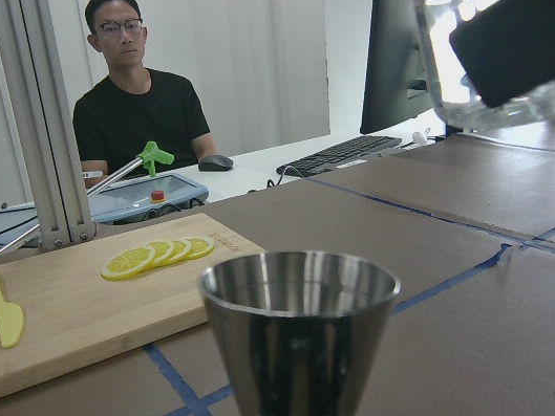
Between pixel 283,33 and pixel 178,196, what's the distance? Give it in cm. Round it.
Approximately 174 cm.
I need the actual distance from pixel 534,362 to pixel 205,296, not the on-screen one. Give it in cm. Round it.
Around 32 cm, point to point.
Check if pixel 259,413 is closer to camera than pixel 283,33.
yes
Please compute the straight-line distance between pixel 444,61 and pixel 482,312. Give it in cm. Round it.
Somewhere around 34 cm.
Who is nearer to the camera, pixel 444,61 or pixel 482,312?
Pixel 444,61 is nearer the lens.
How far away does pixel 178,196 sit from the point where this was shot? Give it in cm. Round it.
The depth is 107 cm.
